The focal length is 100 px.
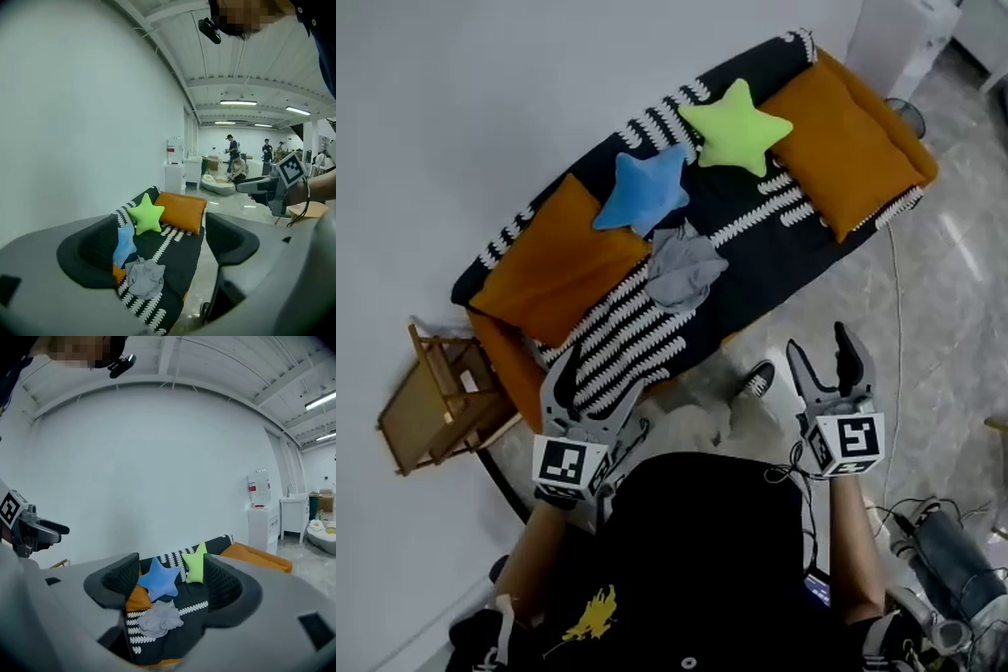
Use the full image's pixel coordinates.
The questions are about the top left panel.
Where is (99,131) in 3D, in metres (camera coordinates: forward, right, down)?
(0.588, -0.482, -0.258)

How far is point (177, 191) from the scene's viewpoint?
65.51 inches

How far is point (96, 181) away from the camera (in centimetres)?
59.8

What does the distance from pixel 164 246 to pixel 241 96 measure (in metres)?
4.37

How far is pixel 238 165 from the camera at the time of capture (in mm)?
2552

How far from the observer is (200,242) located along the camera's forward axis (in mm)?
768

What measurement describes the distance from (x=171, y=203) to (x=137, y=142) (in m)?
0.74

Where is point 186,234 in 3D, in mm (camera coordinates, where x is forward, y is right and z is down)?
(831, 181, 617)

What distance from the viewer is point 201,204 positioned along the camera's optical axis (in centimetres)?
101.8

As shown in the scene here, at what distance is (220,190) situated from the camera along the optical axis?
232.3cm

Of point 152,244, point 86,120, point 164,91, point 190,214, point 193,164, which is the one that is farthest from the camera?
point 193,164

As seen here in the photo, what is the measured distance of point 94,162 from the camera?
0.58 metres

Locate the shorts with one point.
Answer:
(144, 277)

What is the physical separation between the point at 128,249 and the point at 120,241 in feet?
0.33

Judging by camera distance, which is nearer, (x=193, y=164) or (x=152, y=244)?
(x=152, y=244)

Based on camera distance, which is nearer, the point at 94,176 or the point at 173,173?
the point at 94,176

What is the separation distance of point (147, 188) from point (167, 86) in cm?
185.2

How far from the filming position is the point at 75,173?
45.9 centimetres
